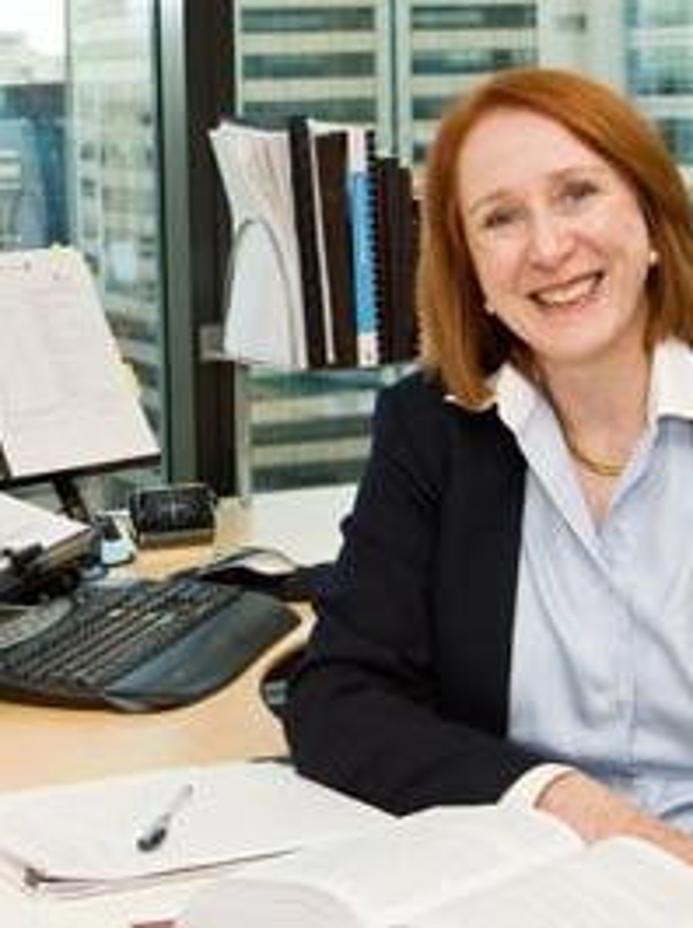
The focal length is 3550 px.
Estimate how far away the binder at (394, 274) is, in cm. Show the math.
Opposite edges: (393, 157), (401, 362)
True size parallel to the image plane ≈ 21.6 cm
Size in pixels = √((401 - 393)² + (362 - 157)²) = 205 px
Depth = focal length × true size / size in pixels = 3550 × 21.6 / 205 = 374.0 cm
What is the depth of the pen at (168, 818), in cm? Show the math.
Opposite edges: (196, 786), (140, 852)
True size parallel to the image plane ≈ 6.4 cm
Size in pixels = √((196 - 140)² + (852 - 786)²) = 87 px
Depth = focal length × true size / size in pixels = 3550 × 6.4 / 87 = 261.1 cm
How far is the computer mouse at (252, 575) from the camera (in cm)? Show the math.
Opposite edges: (193, 568), (318, 599)
True size parallel to the image plane ≈ 12.2 cm
Size in pixels = √((318 - 193)² + (599 - 568)²) = 129 px
Depth = focal length × true size / size in pixels = 3550 × 12.2 / 129 = 335.7 cm
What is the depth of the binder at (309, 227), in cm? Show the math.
Opposite edges: (298, 116), (316, 370)
True size parallel to the image plane ≈ 26.1 cm
Size in pixels = √((316 - 298)² + (370 - 116)²) = 255 px
Depth = focal length × true size / size in pixels = 3550 × 26.1 / 255 = 363.4 cm
